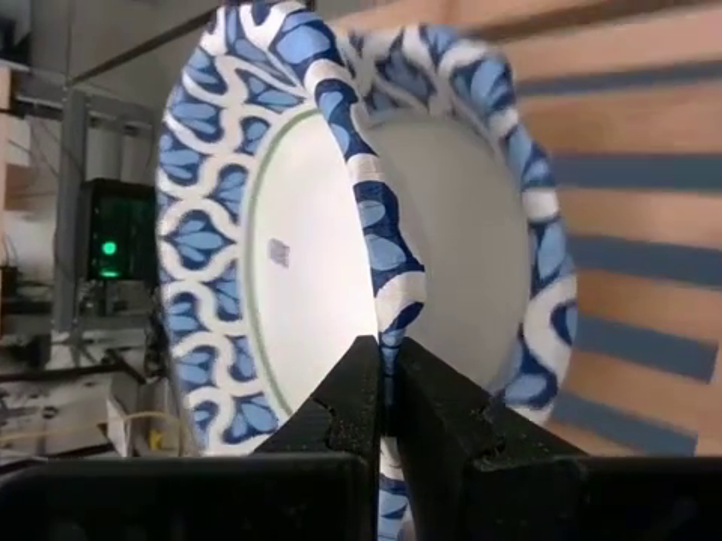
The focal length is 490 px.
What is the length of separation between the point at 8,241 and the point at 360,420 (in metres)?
3.16

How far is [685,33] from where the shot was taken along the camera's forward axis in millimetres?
148

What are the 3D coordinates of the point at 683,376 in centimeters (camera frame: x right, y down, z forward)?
(9.5, 3.1, 14.6)

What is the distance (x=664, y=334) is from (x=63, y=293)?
2.97 m

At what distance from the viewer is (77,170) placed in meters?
2.59

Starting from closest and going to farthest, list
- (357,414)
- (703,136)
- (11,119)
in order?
1. (357,414)
2. (703,136)
3. (11,119)

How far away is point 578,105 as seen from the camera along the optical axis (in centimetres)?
17.1

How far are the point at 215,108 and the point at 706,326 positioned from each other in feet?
0.55

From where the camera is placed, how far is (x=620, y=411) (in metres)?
0.16

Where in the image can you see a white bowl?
(352,242)

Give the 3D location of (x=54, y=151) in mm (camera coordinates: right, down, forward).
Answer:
(-1748, -682, 2693)

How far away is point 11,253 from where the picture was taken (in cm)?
256.8

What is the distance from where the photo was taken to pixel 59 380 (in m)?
2.63

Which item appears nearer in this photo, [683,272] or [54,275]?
[683,272]

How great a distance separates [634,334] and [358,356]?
0.11 metres

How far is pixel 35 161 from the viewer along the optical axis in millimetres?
2656

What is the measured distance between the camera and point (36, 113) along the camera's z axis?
255.6cm

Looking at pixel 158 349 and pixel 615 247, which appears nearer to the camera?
pixel 615 247
